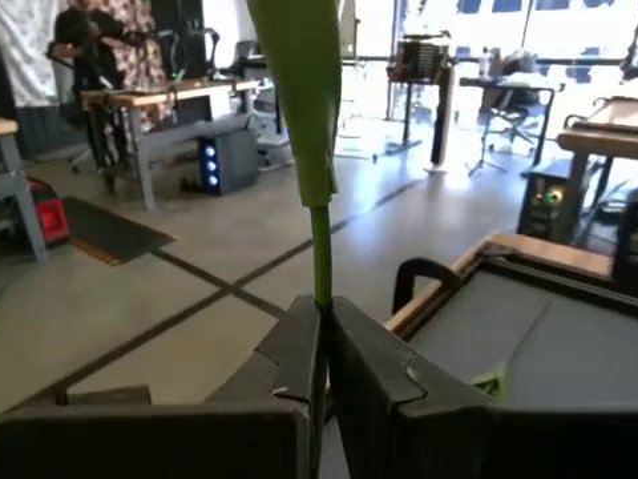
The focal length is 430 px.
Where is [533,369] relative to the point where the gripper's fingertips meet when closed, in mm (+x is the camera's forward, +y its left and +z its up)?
(447, -266, -142)

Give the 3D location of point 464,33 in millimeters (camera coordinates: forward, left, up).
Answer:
(4551, -1484, 2108)

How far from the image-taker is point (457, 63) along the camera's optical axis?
4.060m

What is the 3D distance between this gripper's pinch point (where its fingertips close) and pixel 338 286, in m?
2.247

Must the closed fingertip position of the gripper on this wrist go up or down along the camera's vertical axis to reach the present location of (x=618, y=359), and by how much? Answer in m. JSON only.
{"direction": "down", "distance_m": 0.134}

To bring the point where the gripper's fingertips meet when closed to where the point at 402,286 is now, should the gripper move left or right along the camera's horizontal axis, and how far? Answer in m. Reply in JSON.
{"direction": "right", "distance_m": 0.137}

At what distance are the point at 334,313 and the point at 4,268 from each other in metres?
2.989

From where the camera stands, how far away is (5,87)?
410.7 cm

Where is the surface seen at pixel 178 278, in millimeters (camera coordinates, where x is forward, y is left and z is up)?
(2363, 789, -221)

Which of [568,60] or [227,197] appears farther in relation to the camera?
[568,60]

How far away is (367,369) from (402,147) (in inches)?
197.94

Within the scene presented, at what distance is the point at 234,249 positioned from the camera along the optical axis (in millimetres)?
2711

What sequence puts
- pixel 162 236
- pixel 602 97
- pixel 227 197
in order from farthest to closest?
1. pixel 227 197
2. pixel 162 236
3. pixel 602 97

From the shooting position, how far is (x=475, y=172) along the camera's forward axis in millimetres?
4236

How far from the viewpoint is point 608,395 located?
0.519m

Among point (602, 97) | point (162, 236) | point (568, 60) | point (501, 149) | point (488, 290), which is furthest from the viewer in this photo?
point (501, 149)

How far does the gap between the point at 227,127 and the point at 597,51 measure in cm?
340.8

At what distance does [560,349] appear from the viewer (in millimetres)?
594

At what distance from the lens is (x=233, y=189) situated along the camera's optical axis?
3662 millimetres

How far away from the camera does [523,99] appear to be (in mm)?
4310

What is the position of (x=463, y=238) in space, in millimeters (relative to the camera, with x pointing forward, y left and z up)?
(2923, -944, 3)

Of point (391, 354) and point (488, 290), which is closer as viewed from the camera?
point (391, 354)

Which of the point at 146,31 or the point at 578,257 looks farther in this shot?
the point at 146,31

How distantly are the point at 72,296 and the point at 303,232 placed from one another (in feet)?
4.852

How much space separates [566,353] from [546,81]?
13.812 feet

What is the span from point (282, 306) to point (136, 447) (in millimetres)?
2141

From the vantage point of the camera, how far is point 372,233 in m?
2.972
